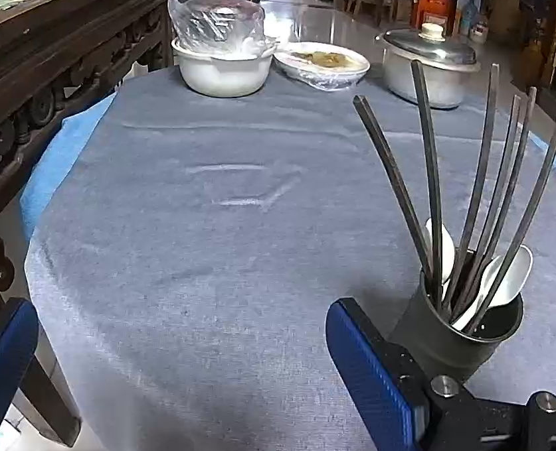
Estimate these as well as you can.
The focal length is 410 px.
1. Depth reading at the surface at <144, 201>? Tell me briefly.
Looks like 436 mm.
2. Depth reading at the surface at <433, 28>? Tell me briefly.
Looks like 683 mm.
3. Depth reading at the surface at <432, 343>? Tell me briefly.
Looks like 240 mm.
